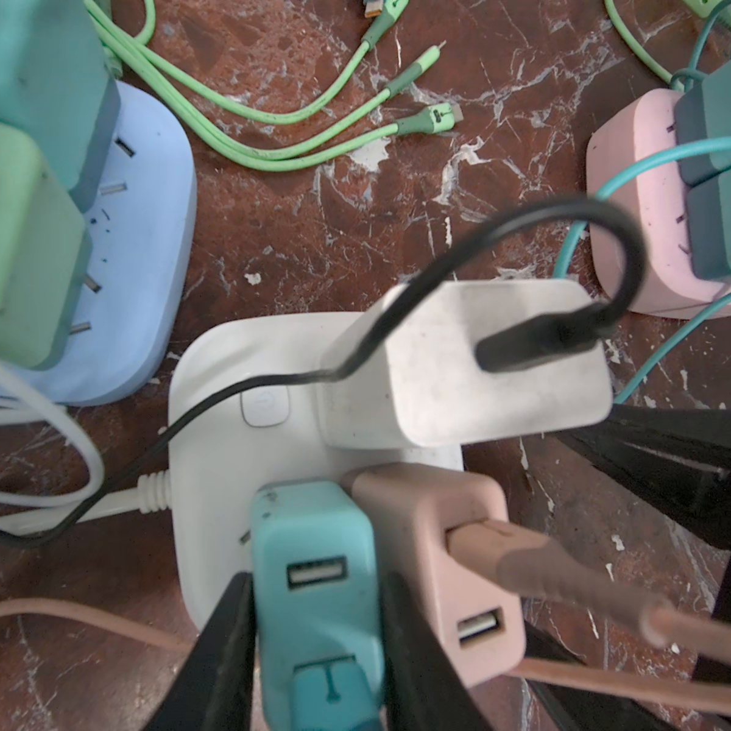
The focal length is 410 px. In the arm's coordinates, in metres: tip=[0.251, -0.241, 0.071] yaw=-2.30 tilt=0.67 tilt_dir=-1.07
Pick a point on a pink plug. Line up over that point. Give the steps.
Pink plug: pixel (434, 546)
Going straight down, the gripper lands at: (316, 600)
Gap right in the image ~ 0.022 m
Gap up in the image ~ 0.013 m
Image right, in the arm's axes = (cos(yaw), sin(yaw)) = (cos(-2.30), sin(-2.30)) = (-0.666, -0.746)
Image up, in the arm's axes = (-sin(yaw), cos(yaw)) = (0.746, -0.666)
Move = gap right * image right + gap up * image up = 0.022 * (-0.666, -0.746) + 0.013 * (0.746, -0.666) = (-0.005, -0.025) m
New position = tip + move = (0.251, -0.241) + (-0.005, -0.025) = (0.246, -0.266) m
Length of the move = sqrt((-0.005)**2 + (-0.025)**2) = 0.025 m
Lined up to begin with (within 0.02 m)? 0.025 >= 0.02, so no
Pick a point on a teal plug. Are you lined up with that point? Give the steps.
Teal plug: pixel (314, 536)
Going straight down, the gripper lands at: (316, 600)
Gap right in the image ~ -0.004 m
Gap up in the image ~ 0.015 m
Image right, in the arm's axes = (cos(yaw), sin(yaw)) = (cos(-2.30), sin(-2.30)) = (-0.666, -0.746)
Image up, in the arm's axes = (-sin(yaw), cos(yaw)) = (0.746, -0.666)
Move = gap right * image right + gap up * image up = -0.004 * (-0.666, -0.746) + 0.015 * (0.746, -0.666) = (0.014, -0.007) m
New position = tip + move = (0.251, -0.241) + (0.014, -0.007) = (0.265, -0.248) m
Length of the move = sqrt(0.014**2 + (-0.007)**2) = 0.016 m
Lined up (within 0.02 m)? 0.016 < 0.02, so yes
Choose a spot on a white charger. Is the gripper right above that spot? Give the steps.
White charger: pixel (464, 368)
Going straight down, the gripper lands at: (316, 600)
Gap right in the image ~ 0.025 m
Gap up in the image ~ 0.047 m
Image right, in the arm's axes = (cos(yaw), sin(yaw)) = (cos(-2.30), sin(-2.30)) = (-0.666, -0.746)
Image up, in the arm's axes = (-sin(yaw), cos(yaw)) = (0.746, -0.666)
Move = gap right * image right + gap up * image up = 0.025 * (-0.666, -0.746) + 0.047 * (0.746, -0.666) = (0.018, -0.050) m
New position = tip + move = (0.251, -0.241) + (0.018, -0.050) = (0.269, -0.291) m
Length of the move = sqrt(0.018**2 + (-0.050)**2) = 0.053 m
Lined up (within 0.02 m)? 0.053 >= 0.02, so no
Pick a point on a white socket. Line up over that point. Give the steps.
White socket: pixel (225, 457)
Going straight down, the gripper lands at: (316, 600)
Gap right in the image ~ -0.020 m
Gap up in the image ~ 0.028 m
Image right, in the arm's axes = (cos(yaw), sin(yaw)) = (cos(-2.30), sin(-2.30)) = (-0.666, -0.746)
Image up, in the arm's axes = (-sin(yaw), cos(yaw)) = (0.746, -0.666)
Move = gap right * image right + gap up * image up = -0.020 * (-0.666, -0.746) + 0.028 * (0.746, -0.666) = (0.034, -0.004) m
New position = tip + move = (0.251, -0.241) + (0.034, -0.004) = (0.285, -0.245) m
Length of the move = sqrt(0.034**2 + (-0.004)**2) = 0.034 m
Lined up to begin with (within 0.02 m)? 0.034 >= 0.02, so no
